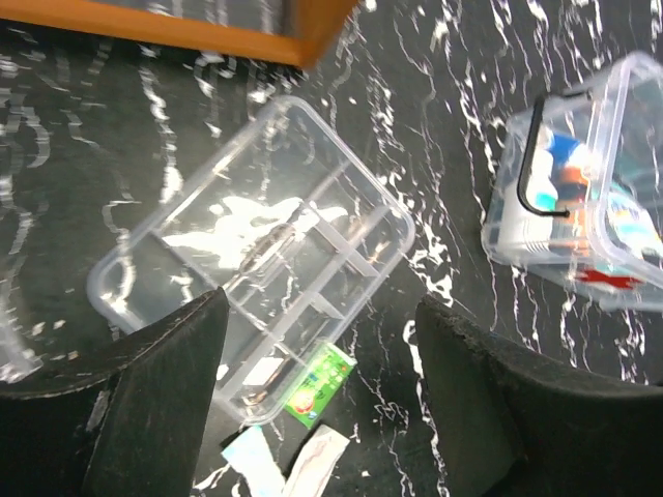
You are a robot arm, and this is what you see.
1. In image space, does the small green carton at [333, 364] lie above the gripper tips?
no
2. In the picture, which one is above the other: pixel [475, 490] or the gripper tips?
the gripper tips
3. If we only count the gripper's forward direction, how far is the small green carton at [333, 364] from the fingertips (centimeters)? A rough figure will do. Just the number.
5
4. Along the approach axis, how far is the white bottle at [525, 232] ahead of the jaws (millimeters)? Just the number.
159
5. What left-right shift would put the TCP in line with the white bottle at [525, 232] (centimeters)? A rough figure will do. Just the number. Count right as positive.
18
